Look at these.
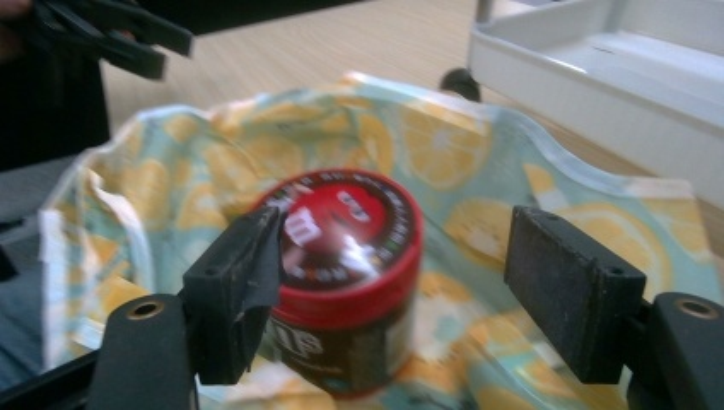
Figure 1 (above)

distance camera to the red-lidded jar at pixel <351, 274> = 11.3 cm.
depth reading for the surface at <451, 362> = 16.3 cm.
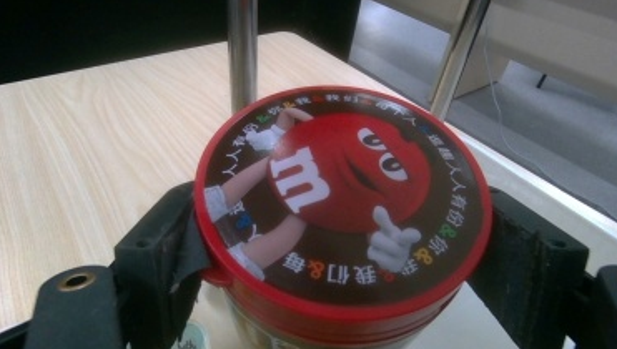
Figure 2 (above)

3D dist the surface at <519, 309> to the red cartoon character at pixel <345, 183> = 4.4 cm.
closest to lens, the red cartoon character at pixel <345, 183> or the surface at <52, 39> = The red cartoon character at pixel <345, 183>.
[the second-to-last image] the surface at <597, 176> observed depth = 13.4 cm.
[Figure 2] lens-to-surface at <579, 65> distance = 130.1 cm.
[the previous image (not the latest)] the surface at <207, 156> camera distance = 24.9 cm.
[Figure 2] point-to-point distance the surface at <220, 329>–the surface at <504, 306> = 18.7 cm.
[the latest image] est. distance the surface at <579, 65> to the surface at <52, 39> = 159.3 cm.
